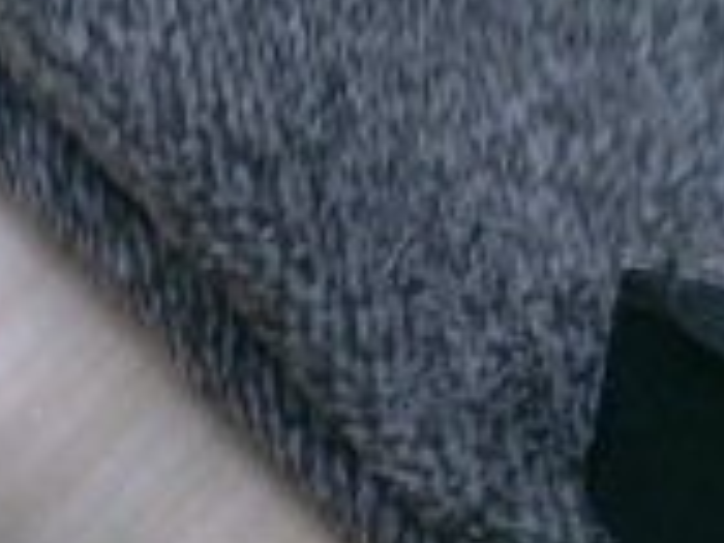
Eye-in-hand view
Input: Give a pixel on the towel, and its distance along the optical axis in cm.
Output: column 457, row 54, 11 centimeters
